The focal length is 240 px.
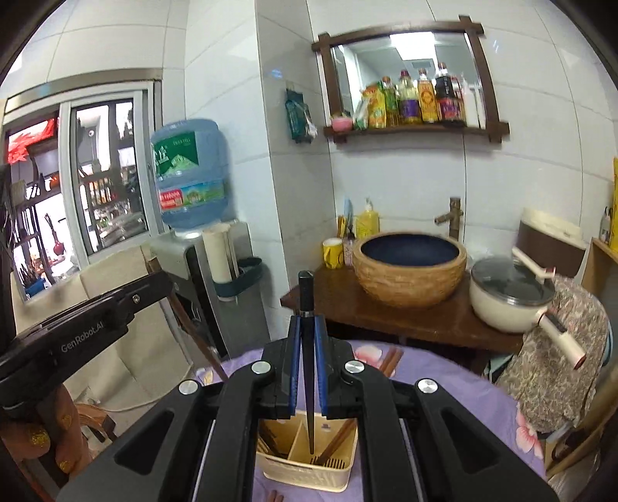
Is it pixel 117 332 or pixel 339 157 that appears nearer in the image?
pixel 117 332

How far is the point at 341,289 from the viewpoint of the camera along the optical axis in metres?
0.820

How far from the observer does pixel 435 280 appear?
0.556m

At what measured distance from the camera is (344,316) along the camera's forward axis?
681 mm

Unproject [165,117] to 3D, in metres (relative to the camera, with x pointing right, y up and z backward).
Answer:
(-0.635, 0.638, -0.772)

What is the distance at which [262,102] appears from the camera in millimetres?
631

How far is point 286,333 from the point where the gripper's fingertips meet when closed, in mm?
905

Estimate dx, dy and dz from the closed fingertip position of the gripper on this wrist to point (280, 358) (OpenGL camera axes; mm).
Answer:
(-12, -3, 40)

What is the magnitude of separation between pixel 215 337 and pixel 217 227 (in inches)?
15.85

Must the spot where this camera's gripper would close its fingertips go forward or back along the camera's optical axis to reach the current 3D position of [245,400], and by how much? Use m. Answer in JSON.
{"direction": "back", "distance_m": 0.067}

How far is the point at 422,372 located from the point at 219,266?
2.023 feet

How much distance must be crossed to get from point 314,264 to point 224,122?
2.219 feet

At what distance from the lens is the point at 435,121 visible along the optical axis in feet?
2.105

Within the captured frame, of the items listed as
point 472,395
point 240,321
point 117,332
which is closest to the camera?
point 117,332

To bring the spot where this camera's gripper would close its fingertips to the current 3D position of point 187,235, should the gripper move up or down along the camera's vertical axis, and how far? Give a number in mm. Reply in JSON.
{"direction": "up", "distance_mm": 123}

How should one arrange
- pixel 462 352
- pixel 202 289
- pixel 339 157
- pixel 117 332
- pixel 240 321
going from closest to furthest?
pixel 117 332 < pixel 462 352 < pixel 202 289 < pixel 240 321 < pixel 339 157

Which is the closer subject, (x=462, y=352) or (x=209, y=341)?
(x=462, y=352)

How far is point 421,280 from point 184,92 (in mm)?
1248

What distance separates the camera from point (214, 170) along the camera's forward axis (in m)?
0.728

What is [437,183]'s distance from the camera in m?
0.802

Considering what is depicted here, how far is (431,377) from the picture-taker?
39.9cm

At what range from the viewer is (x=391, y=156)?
0.865 metres

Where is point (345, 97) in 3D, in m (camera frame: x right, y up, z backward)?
(0.164, 0.719, -0.851)

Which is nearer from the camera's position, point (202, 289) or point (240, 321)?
point (202, 289)

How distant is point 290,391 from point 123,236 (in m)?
1.073

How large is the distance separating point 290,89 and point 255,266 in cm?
67.4

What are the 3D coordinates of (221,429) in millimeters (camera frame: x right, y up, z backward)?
(-23, -45, -48)
